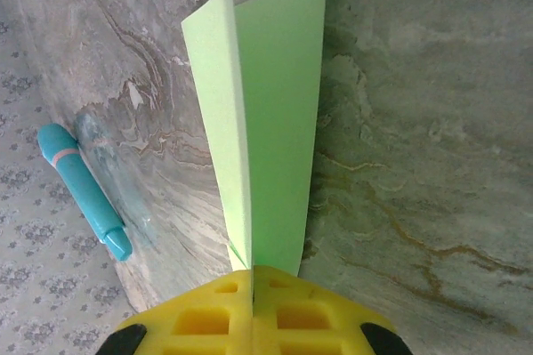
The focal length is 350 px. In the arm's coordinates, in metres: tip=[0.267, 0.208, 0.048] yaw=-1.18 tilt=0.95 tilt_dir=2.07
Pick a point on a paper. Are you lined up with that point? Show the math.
Paper: pixel (254, 51)
Spot straight below the gripper: (339, 232)
Gap right in the picture ≈ -0.026 m
Gap up in the picture ≈ 0.054 m
Picture right, in the arm's axes = (cos(yaw), sin(yaw)) = (cos(-1.18), sin(-1.18)) = (0.381, -0.925)
Picture up, in the arm's axes = (-sin(yaw), cos(yaw)) = (0.925, 0.381)
Move = gap right · picture right + gap up · picture up = -0.026 · (0.381, -0.925) + 0.054 · (0.925, 0.381) = (0.040, 0.045) m
Target = tip + move = (0.267, 0.208) + (0.040, 0.045) = (0.307, 0.253) m
Distance to move = √(0.040² + 0.045²) = 0.060 m
Lined up (within 0.02 m)? 0.060 ≥ 0.02, so no
